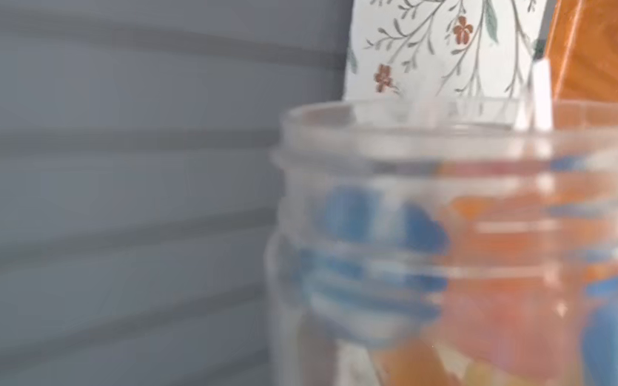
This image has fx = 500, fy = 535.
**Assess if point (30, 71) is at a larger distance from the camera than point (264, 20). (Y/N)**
N

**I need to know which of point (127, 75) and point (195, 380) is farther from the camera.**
Point (195, 380)

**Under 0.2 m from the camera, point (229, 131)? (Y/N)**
N

